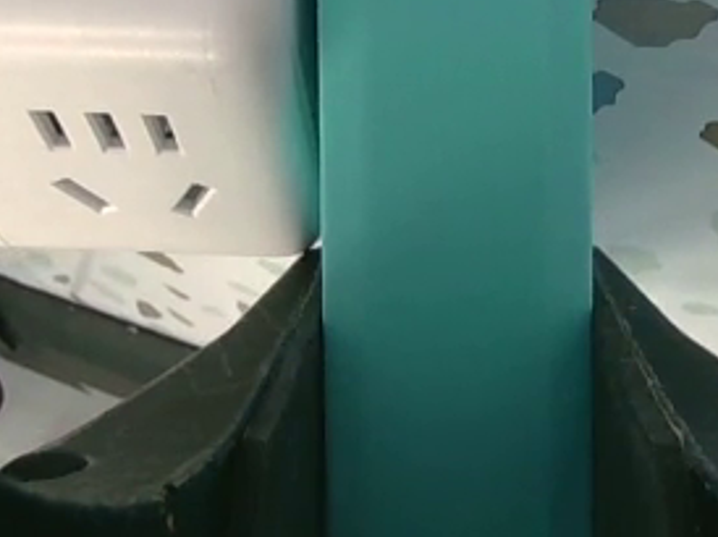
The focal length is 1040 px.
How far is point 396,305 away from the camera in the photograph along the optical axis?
0.114m

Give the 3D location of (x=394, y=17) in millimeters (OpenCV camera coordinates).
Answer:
(4, -27, 110)

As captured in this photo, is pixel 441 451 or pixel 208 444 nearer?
pixel 208 444

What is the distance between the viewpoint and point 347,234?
0.114 metres

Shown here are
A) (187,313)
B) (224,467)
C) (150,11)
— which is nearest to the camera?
(224,467)

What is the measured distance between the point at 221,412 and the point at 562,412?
40mm

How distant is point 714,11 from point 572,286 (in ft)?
0.206

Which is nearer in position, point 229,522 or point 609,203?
point 229,522

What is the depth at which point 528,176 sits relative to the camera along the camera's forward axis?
11.0cm

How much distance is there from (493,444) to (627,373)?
0.019 metres

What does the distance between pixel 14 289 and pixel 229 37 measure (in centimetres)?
42.5

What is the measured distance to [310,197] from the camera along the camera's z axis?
130 mm

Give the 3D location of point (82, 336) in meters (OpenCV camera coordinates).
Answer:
(-0.129, 0.031, 0.509)

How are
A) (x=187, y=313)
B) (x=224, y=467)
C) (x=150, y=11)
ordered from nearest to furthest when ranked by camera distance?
(x=224, y=467) < (x=150, y=11) < (x=187, y=313)

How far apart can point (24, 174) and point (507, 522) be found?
0.231ft

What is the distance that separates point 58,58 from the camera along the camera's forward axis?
10.8 centimetres

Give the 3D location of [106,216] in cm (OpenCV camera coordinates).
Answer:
(-3.2, -0.7, 13.6)

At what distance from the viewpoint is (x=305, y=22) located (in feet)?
0.370

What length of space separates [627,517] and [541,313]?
2.3cm

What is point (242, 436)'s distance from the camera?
0.087m

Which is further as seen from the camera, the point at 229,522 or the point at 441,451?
the point at 441,451

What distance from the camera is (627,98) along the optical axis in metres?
0.175

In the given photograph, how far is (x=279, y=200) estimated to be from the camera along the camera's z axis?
0.128 metres
